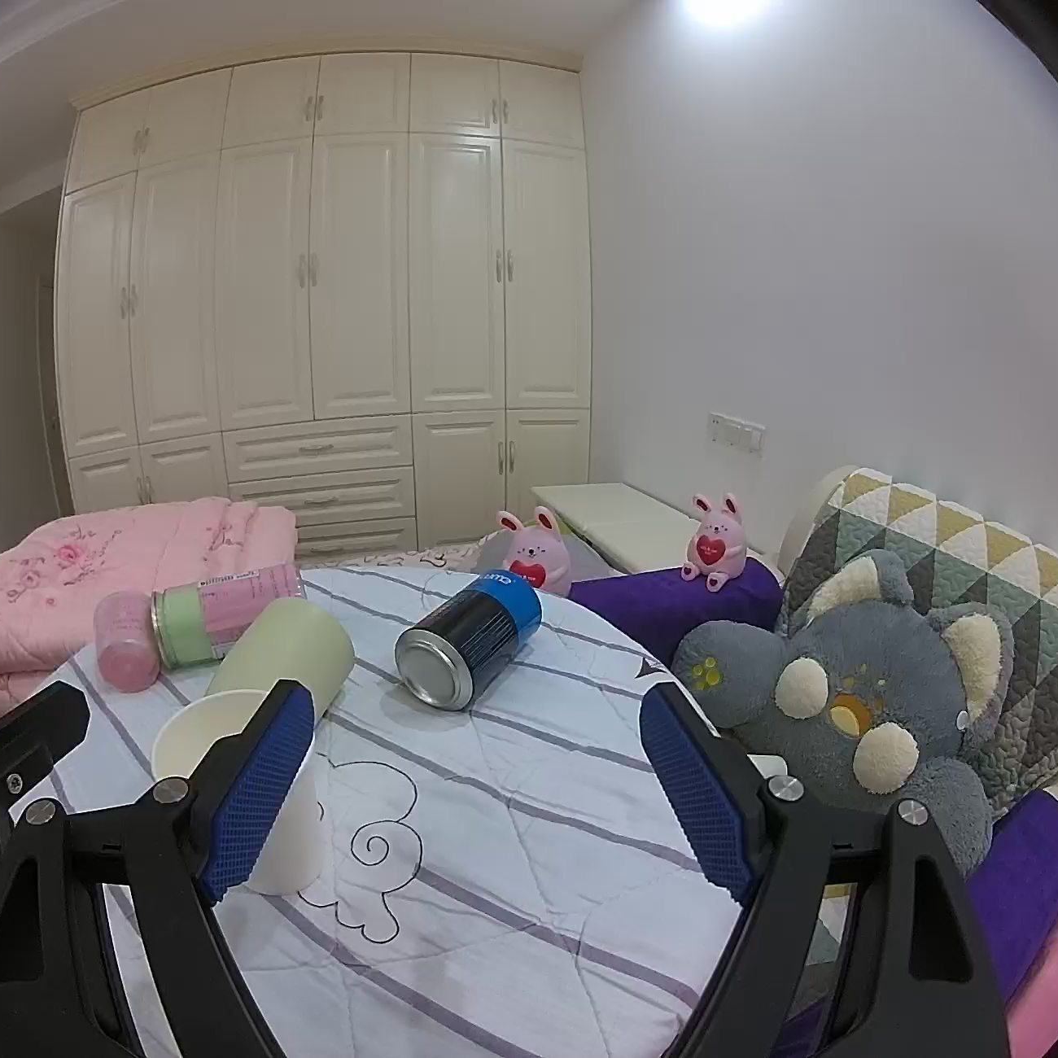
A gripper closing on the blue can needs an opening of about 2.4 inches.
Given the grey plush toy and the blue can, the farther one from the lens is the grey plush toy.
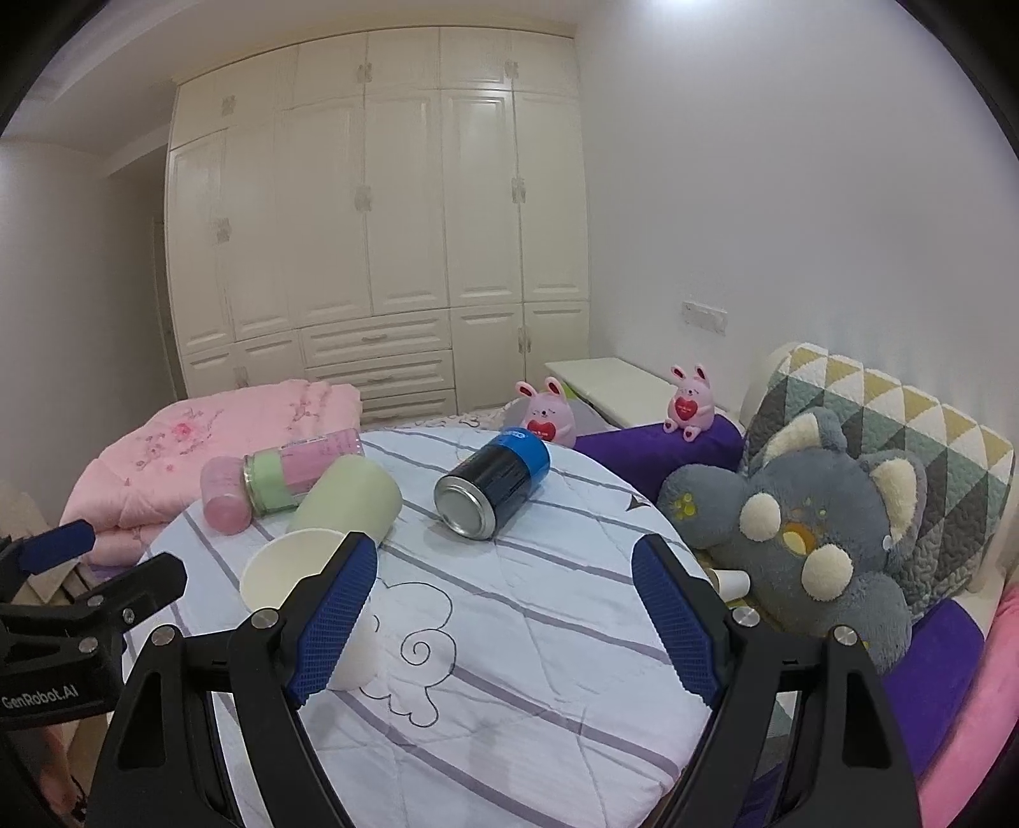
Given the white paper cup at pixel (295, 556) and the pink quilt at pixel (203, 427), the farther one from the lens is the pink quilt.
